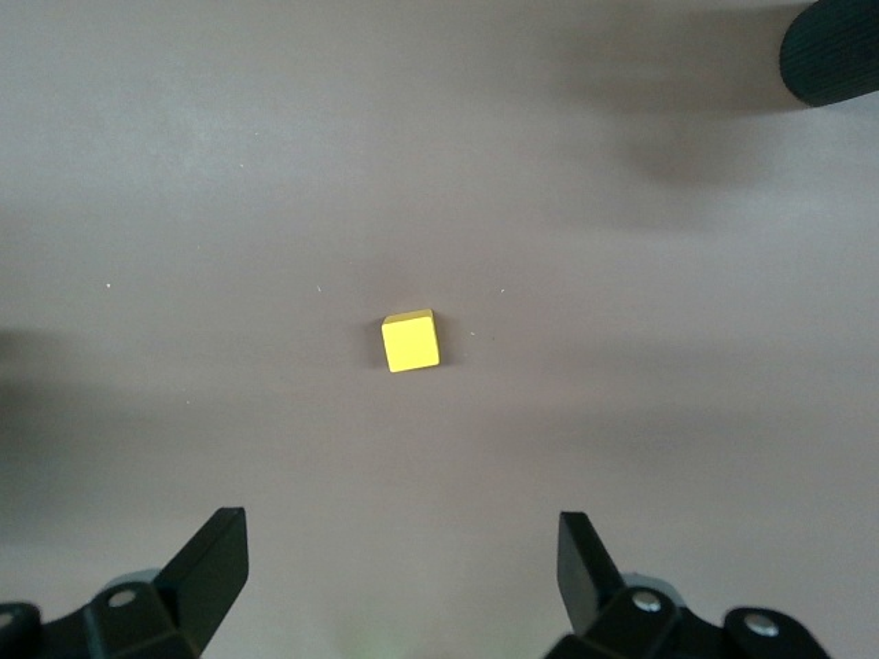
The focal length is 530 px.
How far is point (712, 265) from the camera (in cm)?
55.5
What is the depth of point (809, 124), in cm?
52.5
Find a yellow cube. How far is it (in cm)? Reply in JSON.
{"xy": [409, 332], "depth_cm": 51.9}
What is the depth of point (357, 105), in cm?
51.8
